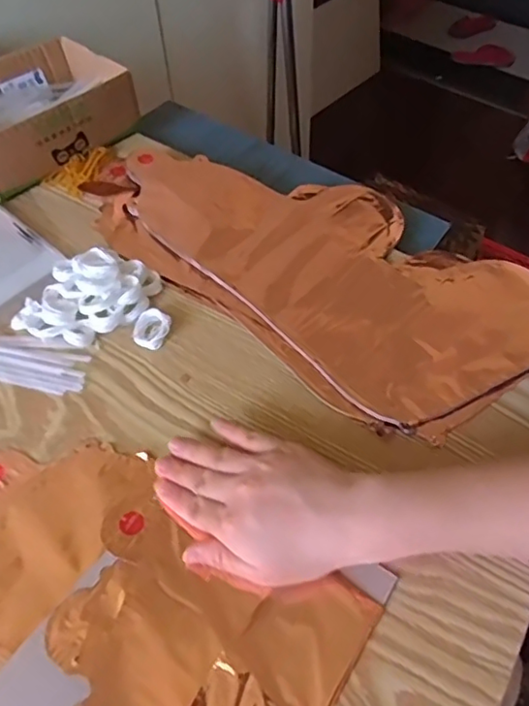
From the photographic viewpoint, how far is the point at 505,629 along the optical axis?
0.366 m

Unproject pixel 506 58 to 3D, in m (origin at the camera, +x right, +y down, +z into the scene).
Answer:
(1.090, -1.327, 2.403)

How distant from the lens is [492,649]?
362 millimetres

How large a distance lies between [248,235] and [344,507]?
0.953 feet

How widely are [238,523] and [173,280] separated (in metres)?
0.244

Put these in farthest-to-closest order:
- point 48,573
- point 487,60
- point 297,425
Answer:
1. point 487,60
2. point 297,425
3. point 48,573

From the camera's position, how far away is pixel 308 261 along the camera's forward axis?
1.746 feet

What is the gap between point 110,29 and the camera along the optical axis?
91.3 centimetres

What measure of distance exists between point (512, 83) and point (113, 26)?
188.0 cm

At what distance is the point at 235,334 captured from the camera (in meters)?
0.503

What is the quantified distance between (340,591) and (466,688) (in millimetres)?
87

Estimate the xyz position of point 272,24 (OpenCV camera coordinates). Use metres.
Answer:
(0.017, -0.644, 1.088)

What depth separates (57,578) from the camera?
0.399 m

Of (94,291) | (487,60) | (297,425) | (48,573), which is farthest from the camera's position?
(487,60)

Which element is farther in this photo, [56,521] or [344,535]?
[56,521]

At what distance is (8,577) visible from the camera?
404mm

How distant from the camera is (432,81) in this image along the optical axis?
2271mm

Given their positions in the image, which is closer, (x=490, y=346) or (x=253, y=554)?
(x=253, y=554)

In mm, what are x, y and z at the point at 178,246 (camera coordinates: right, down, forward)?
(-78, -102, 559)

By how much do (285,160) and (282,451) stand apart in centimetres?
39.3

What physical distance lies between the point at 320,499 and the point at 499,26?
2741 millimetres

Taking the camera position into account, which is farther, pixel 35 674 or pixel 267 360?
pixel 267 360

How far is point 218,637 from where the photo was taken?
0.374m
